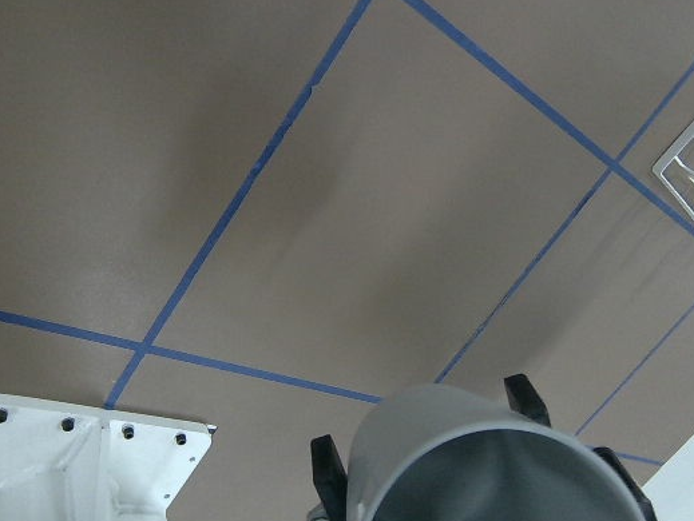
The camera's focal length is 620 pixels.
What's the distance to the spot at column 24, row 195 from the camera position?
Roughly 46.3 cm.
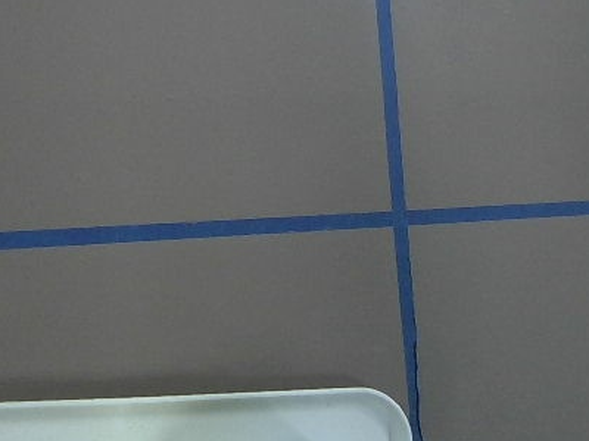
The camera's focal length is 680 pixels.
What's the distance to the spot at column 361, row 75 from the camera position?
Roughly 44.1 cm.
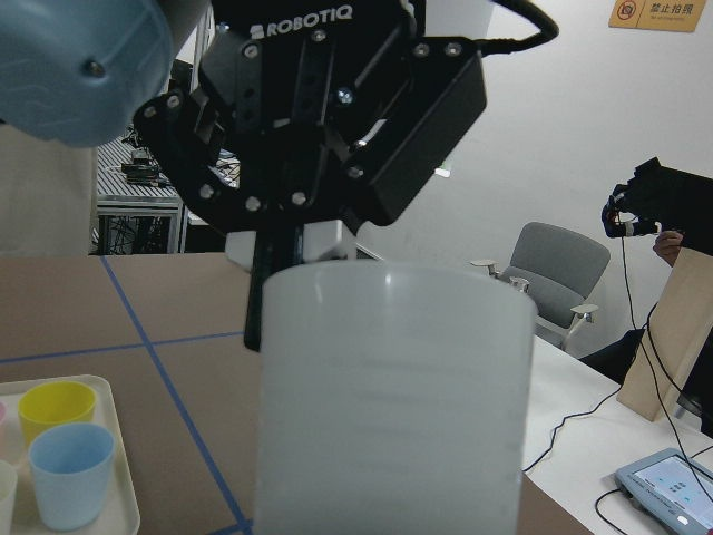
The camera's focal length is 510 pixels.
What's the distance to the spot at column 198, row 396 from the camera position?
Roughly 76.6 cm.
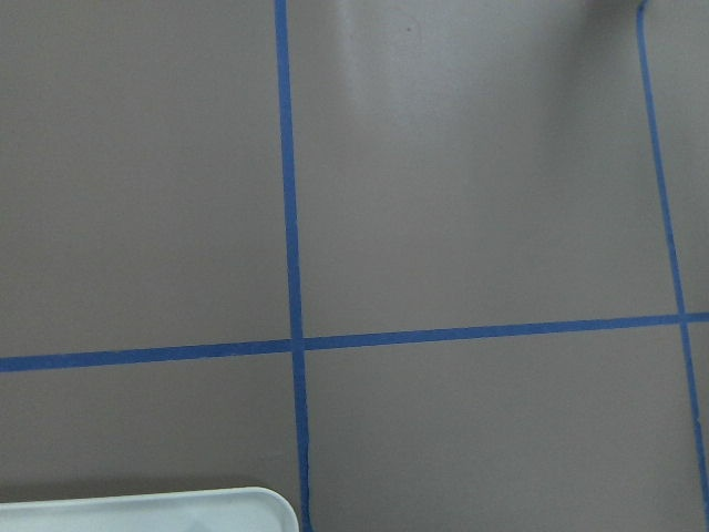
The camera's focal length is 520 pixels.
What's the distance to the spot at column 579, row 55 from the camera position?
Roughly 51.0 cm.
